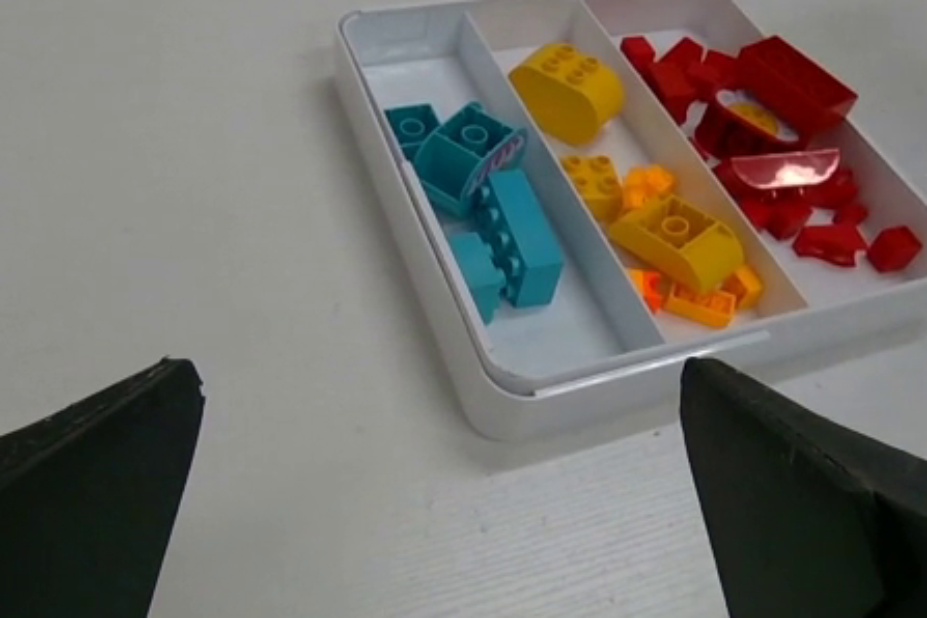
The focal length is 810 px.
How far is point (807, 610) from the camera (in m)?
0.10
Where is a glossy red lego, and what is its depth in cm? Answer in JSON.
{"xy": [776, 73], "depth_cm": 45.8}
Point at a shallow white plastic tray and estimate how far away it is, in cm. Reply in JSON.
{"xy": [596, 380], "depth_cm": 33.4}
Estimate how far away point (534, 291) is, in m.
0.39
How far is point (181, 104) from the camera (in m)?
0.46
